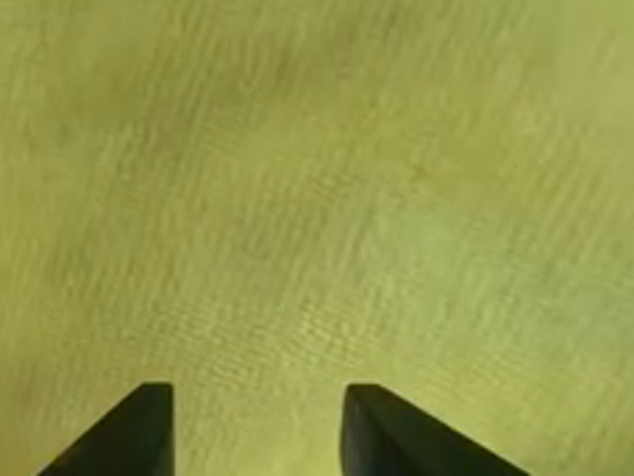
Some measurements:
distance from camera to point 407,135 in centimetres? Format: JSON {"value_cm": 13.2}
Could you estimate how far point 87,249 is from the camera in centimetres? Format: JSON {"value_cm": 13.9}
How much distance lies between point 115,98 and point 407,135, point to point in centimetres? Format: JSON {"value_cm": 4.3}
